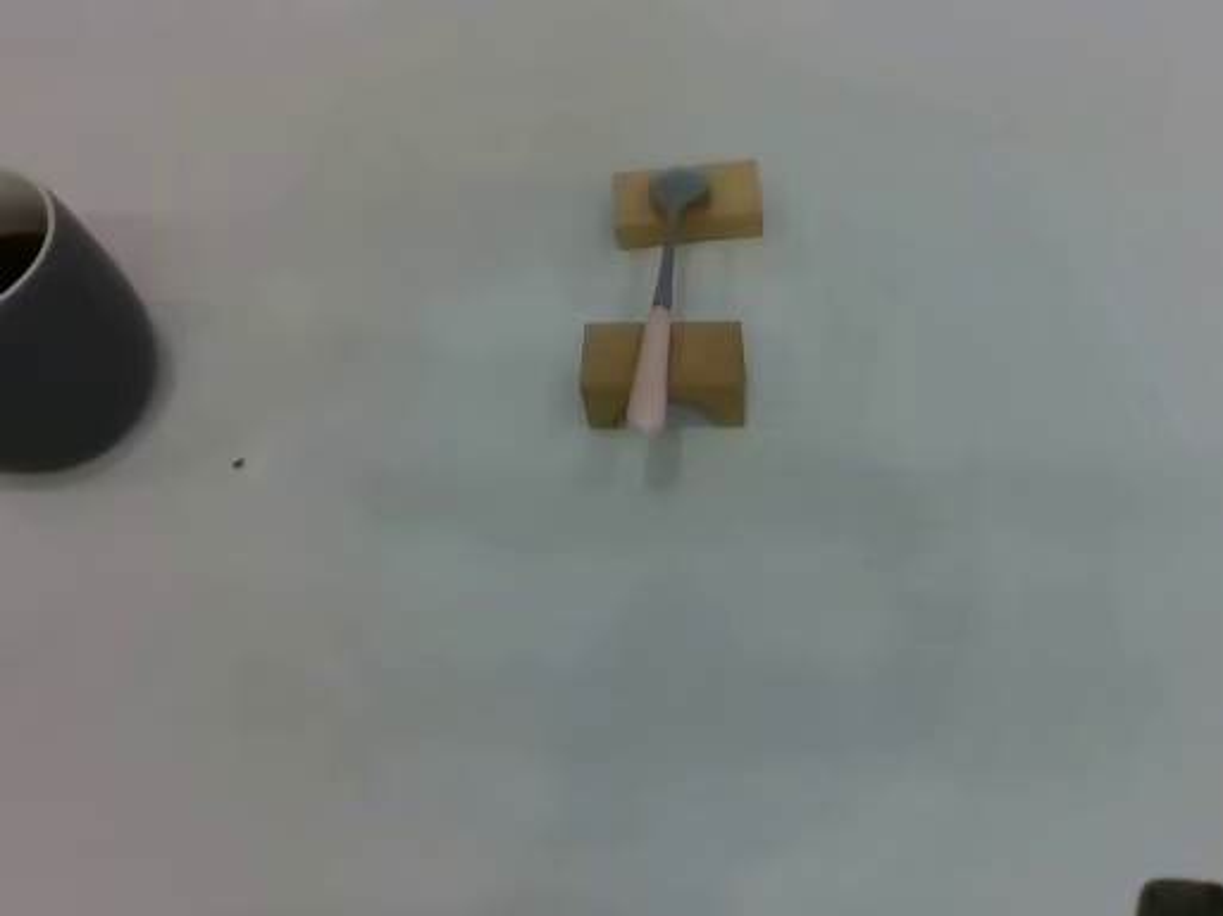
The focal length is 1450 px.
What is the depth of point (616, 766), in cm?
48.3
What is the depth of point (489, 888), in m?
0.465
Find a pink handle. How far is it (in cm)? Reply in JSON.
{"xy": [649, 392], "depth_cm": 53.2}
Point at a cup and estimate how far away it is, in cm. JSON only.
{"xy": [77, 335], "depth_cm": 50.5}
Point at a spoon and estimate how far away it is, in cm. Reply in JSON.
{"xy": [680, 189], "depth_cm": 58.3}
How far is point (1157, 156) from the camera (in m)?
0.607
